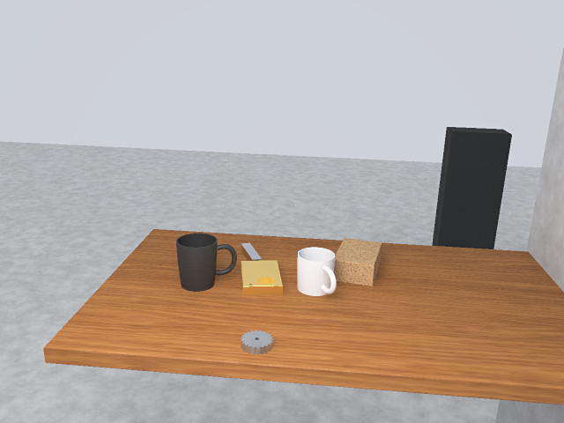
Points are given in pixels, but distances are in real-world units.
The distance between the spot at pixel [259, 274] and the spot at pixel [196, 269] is 5.0 inches.
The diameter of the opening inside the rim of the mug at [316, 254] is 2.7 inches.
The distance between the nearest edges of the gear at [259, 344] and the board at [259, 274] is 5.8 inches.
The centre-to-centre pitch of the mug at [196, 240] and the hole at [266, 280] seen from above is 5.3 inches.
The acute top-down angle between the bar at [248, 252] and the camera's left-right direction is 71°.
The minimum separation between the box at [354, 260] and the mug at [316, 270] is 0.6 inches.
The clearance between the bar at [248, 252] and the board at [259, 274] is 0.2 inches.
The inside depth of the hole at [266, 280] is 0.4 inches.
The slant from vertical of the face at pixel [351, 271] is 0°.
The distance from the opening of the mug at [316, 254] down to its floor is 2.5 inches.
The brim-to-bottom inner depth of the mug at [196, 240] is 3.3 inches.
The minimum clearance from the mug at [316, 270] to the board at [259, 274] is 1.2 inches.
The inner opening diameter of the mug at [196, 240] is 2.9 inches.
